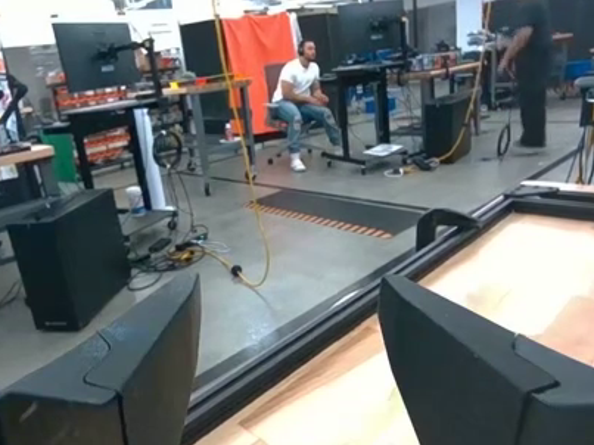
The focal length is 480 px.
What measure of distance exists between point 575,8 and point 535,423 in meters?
6.028

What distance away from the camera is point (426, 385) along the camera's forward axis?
3.42 inches

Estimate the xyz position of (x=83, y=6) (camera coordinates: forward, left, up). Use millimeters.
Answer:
(4669, 2215, 2239)

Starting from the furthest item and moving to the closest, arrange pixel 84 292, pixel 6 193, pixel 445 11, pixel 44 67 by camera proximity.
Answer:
pixel 445 11 → pixel 44 67 → pixel 6 193 → pixel 84 292

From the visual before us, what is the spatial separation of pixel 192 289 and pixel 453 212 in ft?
2.054

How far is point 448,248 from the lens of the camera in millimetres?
614

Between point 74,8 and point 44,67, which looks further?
point 74,8

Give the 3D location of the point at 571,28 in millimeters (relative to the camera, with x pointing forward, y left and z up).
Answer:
(5044, -2747, 1960)

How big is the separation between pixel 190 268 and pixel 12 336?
1.011 metres

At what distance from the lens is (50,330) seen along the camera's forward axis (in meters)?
2.262

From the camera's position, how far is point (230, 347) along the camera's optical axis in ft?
6.570

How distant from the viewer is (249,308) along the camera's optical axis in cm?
229.7

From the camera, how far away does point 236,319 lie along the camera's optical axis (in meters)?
2.221

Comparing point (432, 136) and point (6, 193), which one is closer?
point (6, 193)

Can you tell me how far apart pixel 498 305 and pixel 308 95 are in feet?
12.918

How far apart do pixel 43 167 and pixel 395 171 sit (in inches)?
109.79

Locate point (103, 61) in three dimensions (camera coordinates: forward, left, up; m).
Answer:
(2.763, 1.173, 0.980)

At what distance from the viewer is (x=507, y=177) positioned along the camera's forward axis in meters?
3.685

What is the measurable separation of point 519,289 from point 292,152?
4.148 meters

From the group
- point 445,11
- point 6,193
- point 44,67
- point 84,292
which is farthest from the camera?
point 445,11

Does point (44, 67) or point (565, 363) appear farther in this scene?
point (44, 67)

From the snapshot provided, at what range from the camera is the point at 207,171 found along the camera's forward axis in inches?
176.30

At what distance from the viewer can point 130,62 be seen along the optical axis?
2.935 metres
